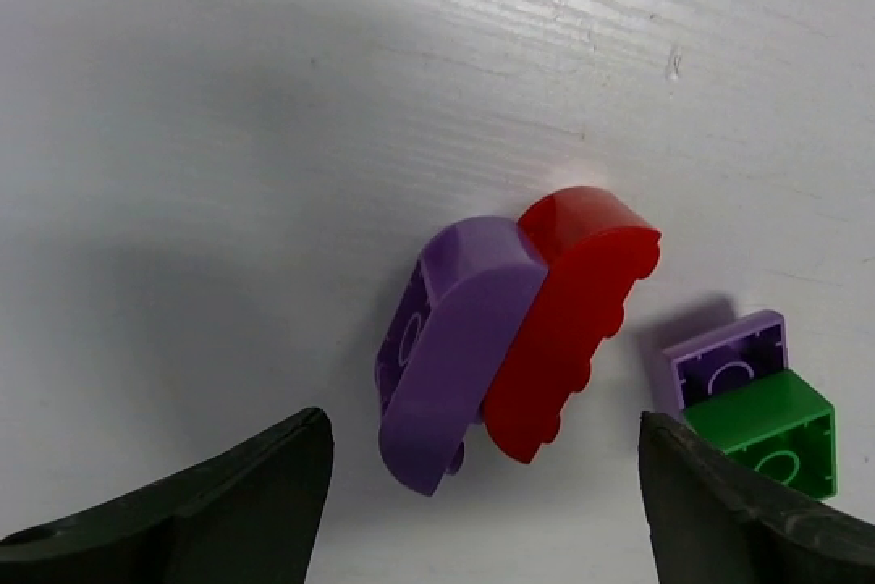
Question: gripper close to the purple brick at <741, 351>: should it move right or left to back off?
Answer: Left.

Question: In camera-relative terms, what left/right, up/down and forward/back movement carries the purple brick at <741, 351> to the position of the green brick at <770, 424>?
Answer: Right 0.2 cm, down 1.8 cm, back 1.4 cm.

